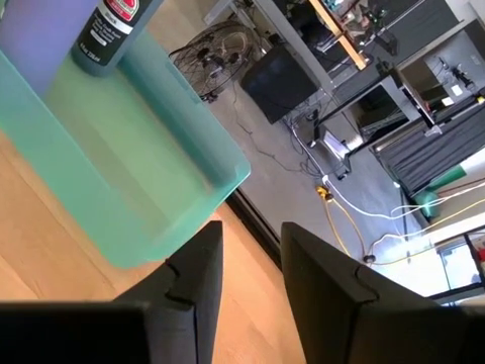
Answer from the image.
How much space is there between your fingertips and the tray at pixel 135,173, in cm? A rough figure will do. Don't use digits.
=> Twenty-six centimetres.
